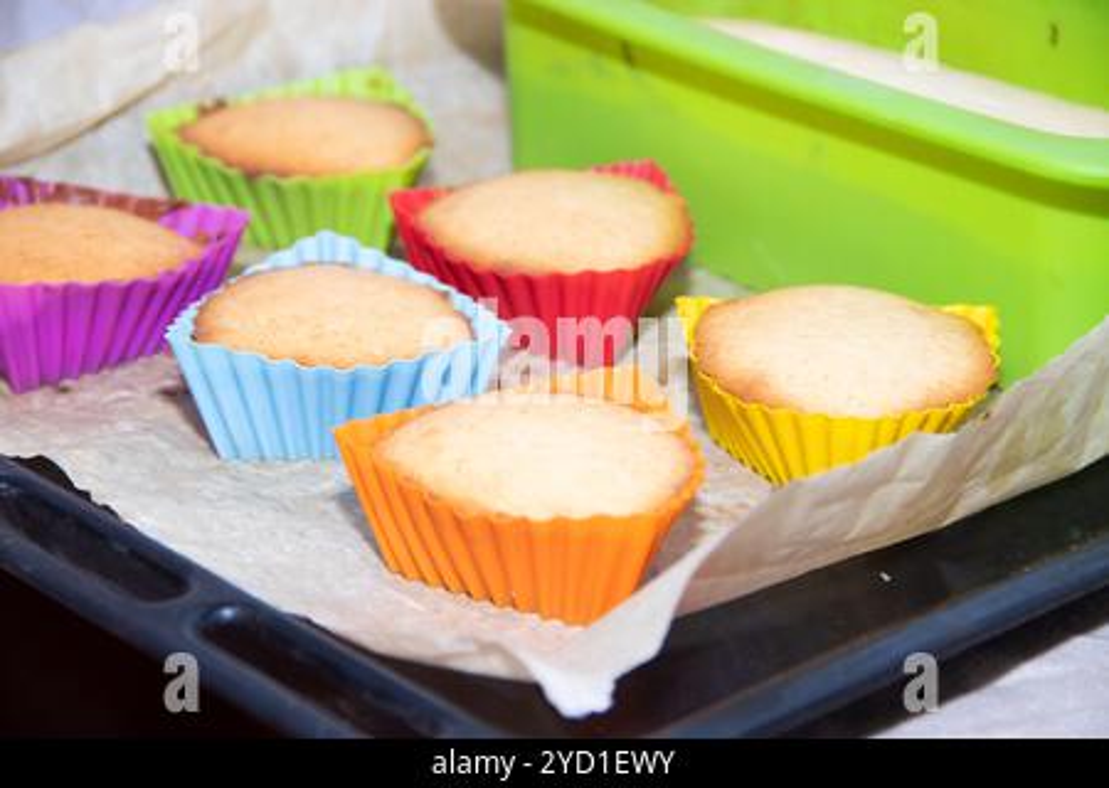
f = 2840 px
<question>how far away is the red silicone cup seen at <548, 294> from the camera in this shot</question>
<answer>About 65.3 cm from the camera.</answer>
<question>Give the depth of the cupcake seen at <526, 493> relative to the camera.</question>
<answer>Close to 54.8 cm.</answer>
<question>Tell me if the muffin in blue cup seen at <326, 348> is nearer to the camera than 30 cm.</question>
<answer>No</answer>
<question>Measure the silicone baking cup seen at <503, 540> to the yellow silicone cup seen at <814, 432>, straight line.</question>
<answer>About 8.3 cm apart.</answer>
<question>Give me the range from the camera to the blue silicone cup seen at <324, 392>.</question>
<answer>Roughly 60.4 cm.</answer>
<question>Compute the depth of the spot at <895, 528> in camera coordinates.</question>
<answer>It's about 56.6 cm away.</answer>
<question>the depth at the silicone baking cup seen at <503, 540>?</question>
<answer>I'd estimate 54.2 cm.</answer>
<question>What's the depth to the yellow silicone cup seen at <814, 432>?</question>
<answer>Roughly 59.1 cm from the viewpoint.</answer>
